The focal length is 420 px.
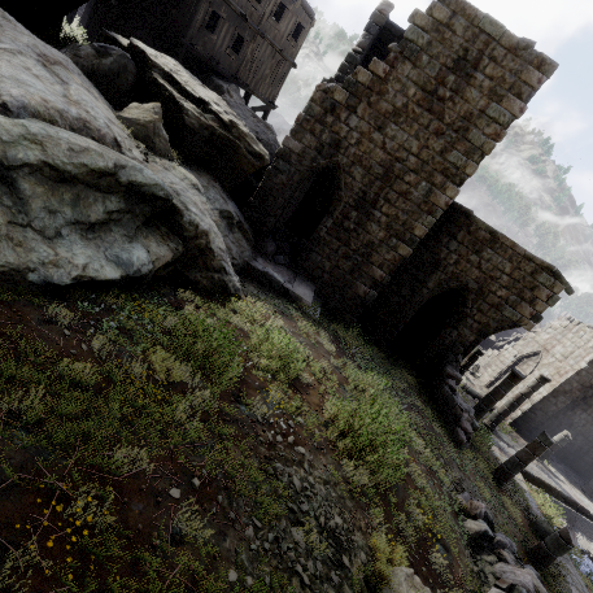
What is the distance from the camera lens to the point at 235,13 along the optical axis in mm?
23585

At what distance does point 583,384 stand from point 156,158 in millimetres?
25455

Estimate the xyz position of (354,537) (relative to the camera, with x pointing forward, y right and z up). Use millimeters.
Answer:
(6307, 887, -3752)

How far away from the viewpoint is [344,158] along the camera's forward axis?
15.1 meters

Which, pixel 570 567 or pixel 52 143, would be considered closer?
pixel 52 143

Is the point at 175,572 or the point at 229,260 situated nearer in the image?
the point at 175,572

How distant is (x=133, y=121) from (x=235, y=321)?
681 cm

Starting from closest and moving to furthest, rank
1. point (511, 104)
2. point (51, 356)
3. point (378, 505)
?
1. point (51, 356)
2. point (378, 505)
3. point (511, 104)

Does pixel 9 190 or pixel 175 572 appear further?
pixel 9 190

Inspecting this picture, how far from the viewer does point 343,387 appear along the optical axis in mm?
10679

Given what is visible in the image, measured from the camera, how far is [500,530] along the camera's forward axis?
1185 centimetres

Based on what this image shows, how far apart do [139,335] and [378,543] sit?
16.4 feet

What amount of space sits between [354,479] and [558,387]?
2268cm

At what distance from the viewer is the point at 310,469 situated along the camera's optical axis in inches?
259

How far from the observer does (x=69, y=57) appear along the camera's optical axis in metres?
12.7

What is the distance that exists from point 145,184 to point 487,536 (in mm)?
11064

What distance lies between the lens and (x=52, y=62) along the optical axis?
1020cm

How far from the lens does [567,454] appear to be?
26.7 m

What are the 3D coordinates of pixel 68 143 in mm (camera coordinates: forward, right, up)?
(6944, -3919, 2604)

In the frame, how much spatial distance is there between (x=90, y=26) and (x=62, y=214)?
24233 mm

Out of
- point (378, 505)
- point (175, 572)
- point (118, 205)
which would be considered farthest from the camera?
point (118, 205)

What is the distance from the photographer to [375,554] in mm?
6323

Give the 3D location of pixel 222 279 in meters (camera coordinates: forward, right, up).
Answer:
(10.82, -1.98, 0.42)
